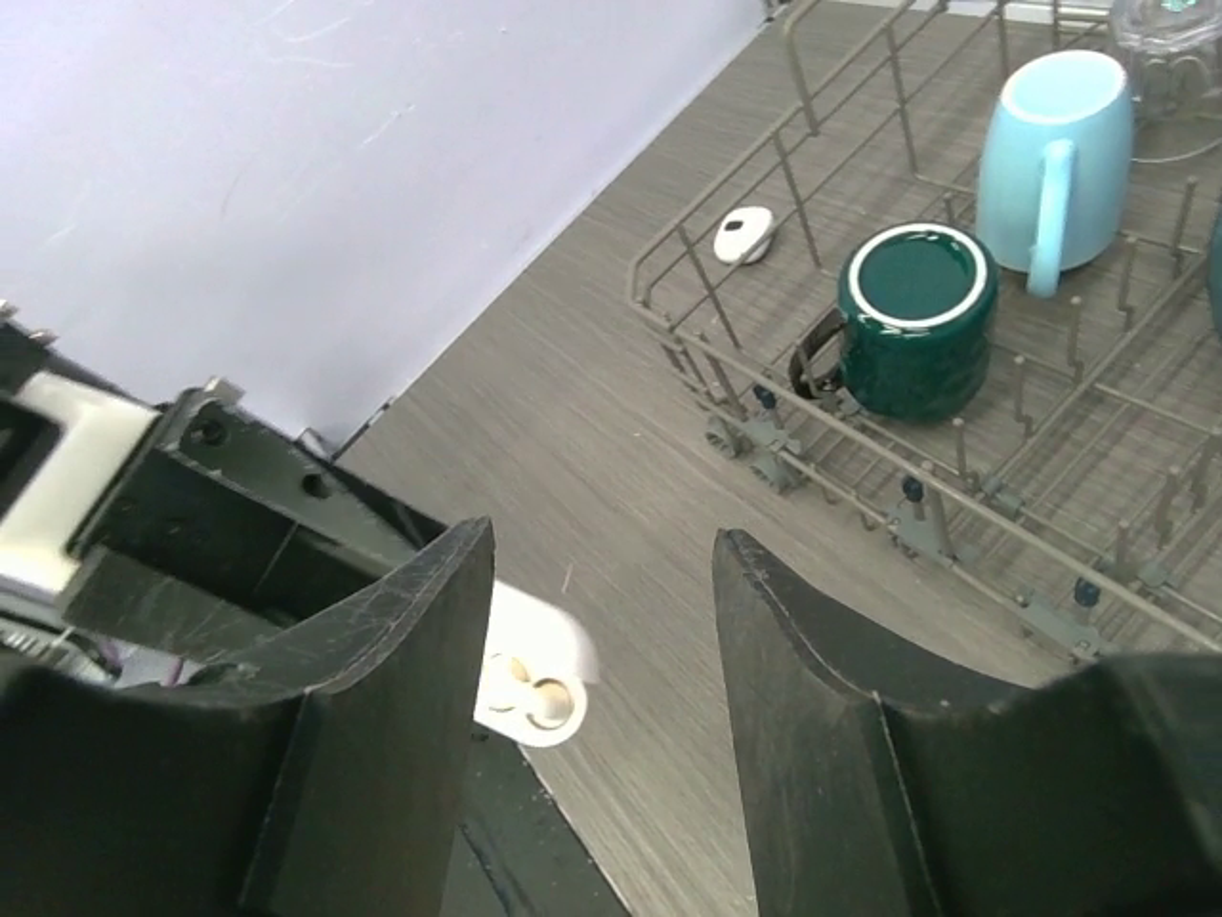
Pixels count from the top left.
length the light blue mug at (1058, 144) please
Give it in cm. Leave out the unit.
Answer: 13.0
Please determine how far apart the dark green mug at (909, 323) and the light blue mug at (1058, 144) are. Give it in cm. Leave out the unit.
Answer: 12.8
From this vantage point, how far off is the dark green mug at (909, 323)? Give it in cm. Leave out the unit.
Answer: 38.5
